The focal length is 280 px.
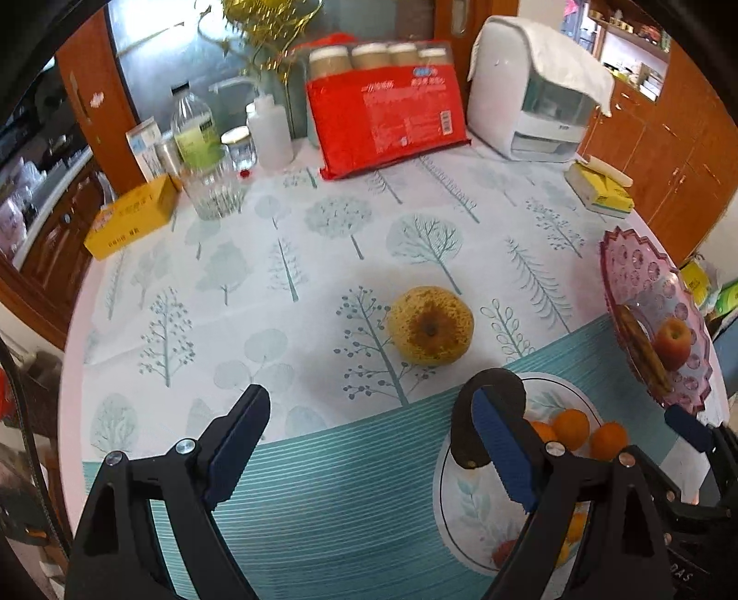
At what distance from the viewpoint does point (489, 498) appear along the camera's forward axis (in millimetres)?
188

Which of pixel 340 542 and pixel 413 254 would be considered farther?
pixel 413 254

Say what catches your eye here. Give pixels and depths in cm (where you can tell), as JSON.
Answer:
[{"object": "red package", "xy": [388, 125], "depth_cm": 34.4}, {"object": "white appliance", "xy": [540, 102], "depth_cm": 32.5}, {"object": "yellow-brown pear", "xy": [430, 324], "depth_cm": 21.3}, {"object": "yellow box", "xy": [134, 222], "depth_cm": 32.6}, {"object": "yellow tissue pack", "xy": [600, 189]}, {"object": "glass", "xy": [213, 189]}]

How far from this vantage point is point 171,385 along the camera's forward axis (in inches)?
9.28

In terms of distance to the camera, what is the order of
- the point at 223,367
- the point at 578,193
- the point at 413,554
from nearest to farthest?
the point at 413,554 < the point at 223,367 < the point at 578,193

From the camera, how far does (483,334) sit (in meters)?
0.265

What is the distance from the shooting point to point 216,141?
359mm

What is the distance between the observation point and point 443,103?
36.3 centimetres

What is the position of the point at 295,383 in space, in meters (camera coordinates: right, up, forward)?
(-0.064, -0.063, 0.242)

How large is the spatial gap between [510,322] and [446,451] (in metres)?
0.148

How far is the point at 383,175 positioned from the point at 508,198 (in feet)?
0.650

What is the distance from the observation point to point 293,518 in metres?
0.183

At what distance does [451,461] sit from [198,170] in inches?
20.77

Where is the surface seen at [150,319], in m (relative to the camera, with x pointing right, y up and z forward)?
(-0.266, -0.008, 0.274)

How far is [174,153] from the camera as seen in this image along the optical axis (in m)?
0.340

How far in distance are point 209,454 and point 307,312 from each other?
215mm

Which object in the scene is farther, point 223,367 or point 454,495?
point 223,367

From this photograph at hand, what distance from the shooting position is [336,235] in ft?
1.086
